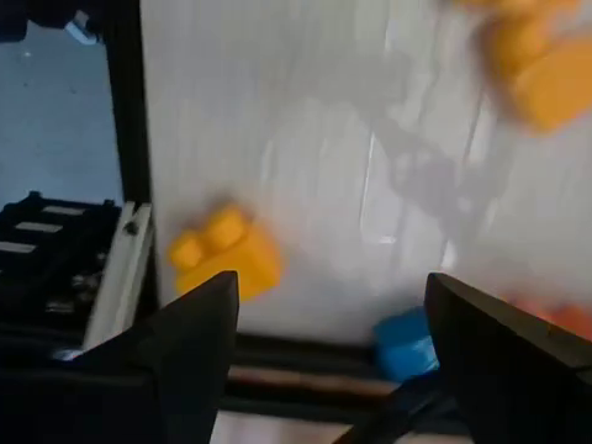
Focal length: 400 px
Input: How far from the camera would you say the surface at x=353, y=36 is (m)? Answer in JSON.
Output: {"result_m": 0.223}
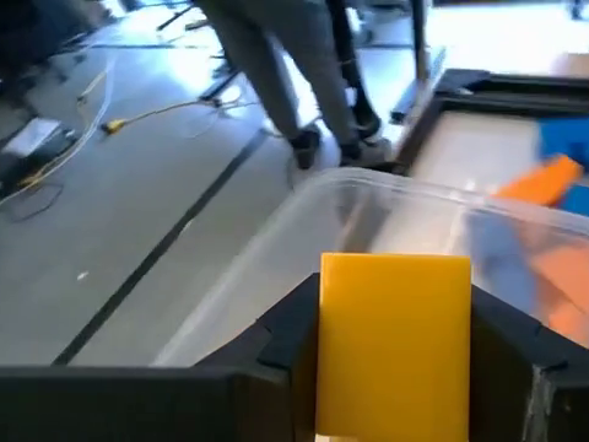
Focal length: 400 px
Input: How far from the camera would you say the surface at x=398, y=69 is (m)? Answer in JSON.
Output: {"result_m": 2.306}
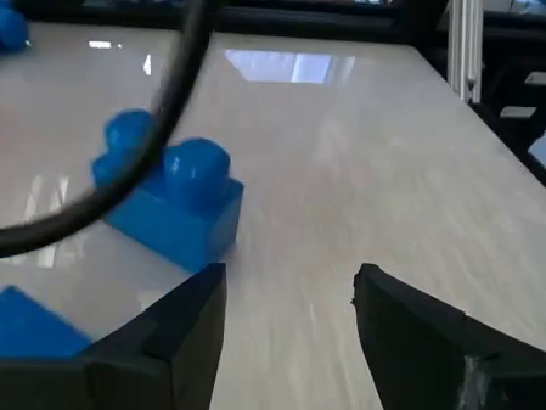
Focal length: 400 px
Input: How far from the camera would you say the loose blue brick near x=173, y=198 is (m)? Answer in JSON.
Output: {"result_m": 0.158}
